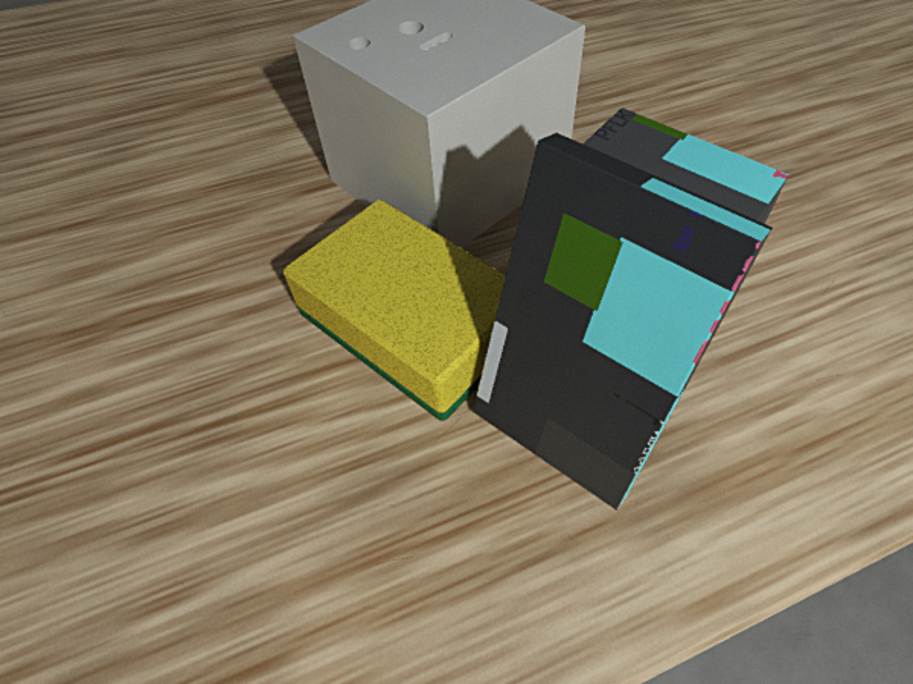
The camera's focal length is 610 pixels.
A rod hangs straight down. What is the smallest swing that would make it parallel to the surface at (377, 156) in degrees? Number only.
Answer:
0
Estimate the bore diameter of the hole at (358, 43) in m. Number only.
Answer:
0.010
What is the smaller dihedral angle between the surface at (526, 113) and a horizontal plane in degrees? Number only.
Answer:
90
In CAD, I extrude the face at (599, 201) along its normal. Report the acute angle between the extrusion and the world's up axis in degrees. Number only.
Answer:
73
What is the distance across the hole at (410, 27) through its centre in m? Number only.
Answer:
0.011
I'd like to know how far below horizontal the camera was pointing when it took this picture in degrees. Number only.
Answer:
55
